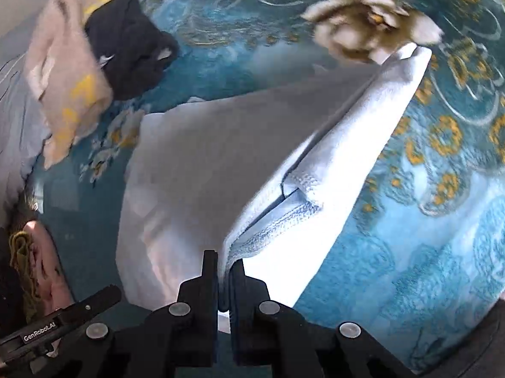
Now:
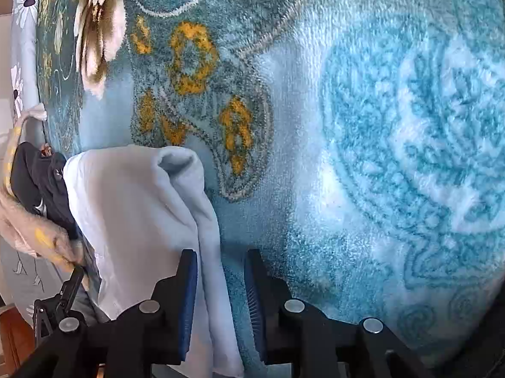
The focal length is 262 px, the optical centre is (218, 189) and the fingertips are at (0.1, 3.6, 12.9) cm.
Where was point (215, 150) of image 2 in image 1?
[430, 184]
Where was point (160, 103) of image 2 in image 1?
[413, 132]
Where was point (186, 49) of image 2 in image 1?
[447, 130]
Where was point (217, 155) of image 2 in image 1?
[430, 188]
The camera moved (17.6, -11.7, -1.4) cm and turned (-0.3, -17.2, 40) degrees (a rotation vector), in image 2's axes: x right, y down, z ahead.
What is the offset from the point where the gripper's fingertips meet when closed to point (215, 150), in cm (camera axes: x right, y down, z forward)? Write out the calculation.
In image 1: (430, 184)
Lens distortion: too large to triangulate
Depth by eye ≈ 12.5 cm
Right of the camera = (x − centre x) × depth ÷ focal length = (215 − 218) × 12.5 ÷ 262 = -0.1 cm
Down from the camera = (y − centre y) × depth ÷ focal length = (150 − 189) × 12.5 ÷ 262 = -1.9 cm
Offset = (right, down, depth) − fingertips = (-0.1, -1.9, 12.5) − (0.1, 3.6, 12.9) = (-0.2, -5.5, -0.4) cm
If I closed now, would that point be between the fingertips? no
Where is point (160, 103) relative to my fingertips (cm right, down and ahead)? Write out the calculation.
In image 1: (413, 132)
Lens distortion: too large to triangulate
Depth by eye ≈ 14.5 cm
Right of the camera ≈ -3.4 cm
Down from the camera ≈ -5.1 cm
Offset = (right, down, depth) − fingertips = (-3.4, -5.1, 14.5) − (0.1, 3.6, 12.9) = (-3.5, -8.7, 1.6) cm
If I closed now, would that point be between the fingertips? no
